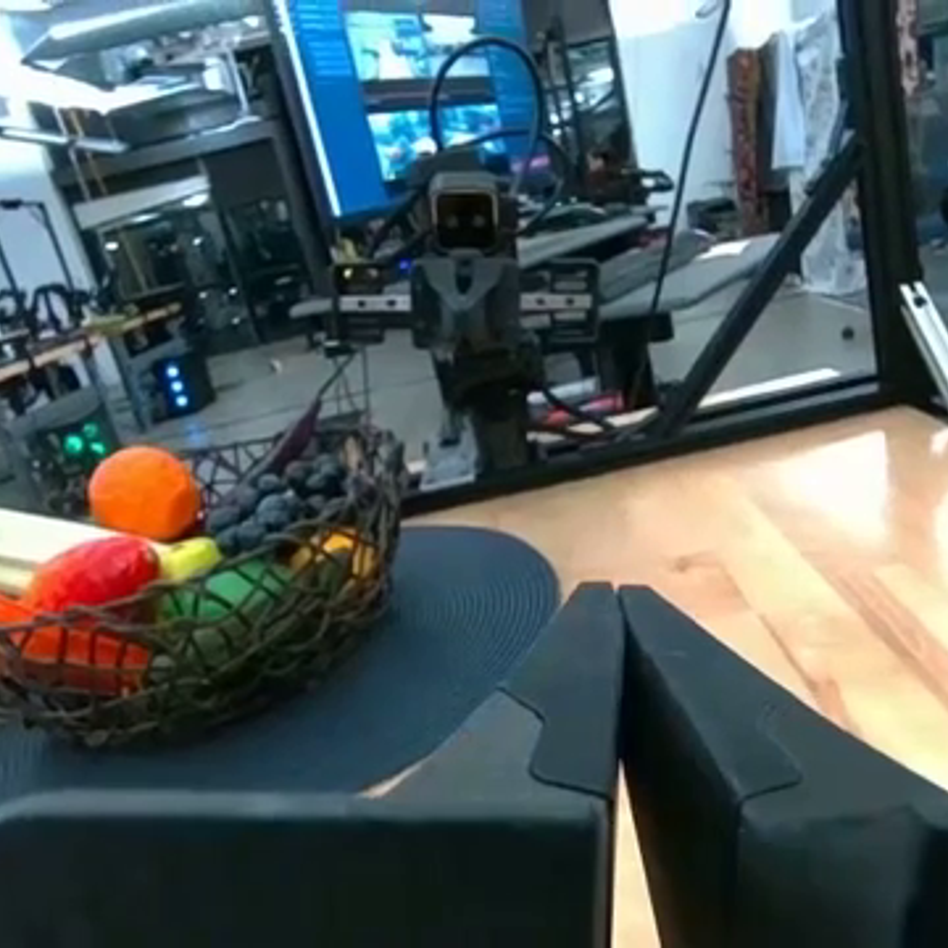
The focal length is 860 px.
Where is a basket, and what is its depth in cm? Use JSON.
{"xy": [143, 670], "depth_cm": 42.2}
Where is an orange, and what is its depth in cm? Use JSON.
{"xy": [143, 488], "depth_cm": 60.4}
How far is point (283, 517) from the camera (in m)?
0.527
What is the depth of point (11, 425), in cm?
458.1
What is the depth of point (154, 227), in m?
5.125
